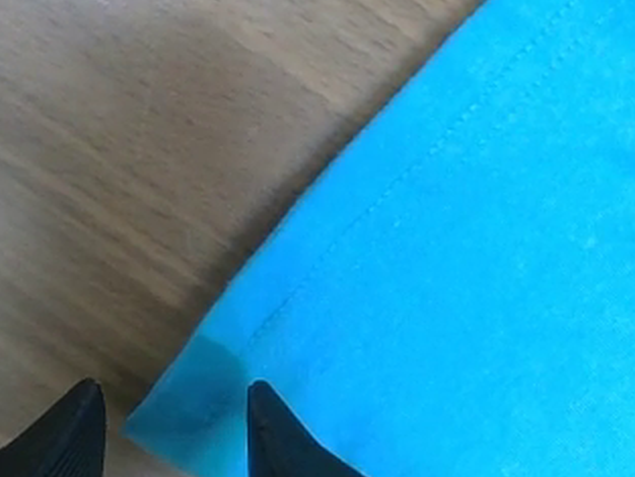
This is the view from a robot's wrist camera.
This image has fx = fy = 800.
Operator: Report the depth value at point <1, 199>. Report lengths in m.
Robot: It's 0.14 meters away.
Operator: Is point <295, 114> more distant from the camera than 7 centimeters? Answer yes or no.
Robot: yes
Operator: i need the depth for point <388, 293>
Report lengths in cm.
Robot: 16 centimeters.
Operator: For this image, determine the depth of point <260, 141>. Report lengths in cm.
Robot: I'd estimate 14 centimeters.
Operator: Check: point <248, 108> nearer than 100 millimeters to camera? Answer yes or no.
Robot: no
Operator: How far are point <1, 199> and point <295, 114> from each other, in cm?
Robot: It's about 5 centimeters.
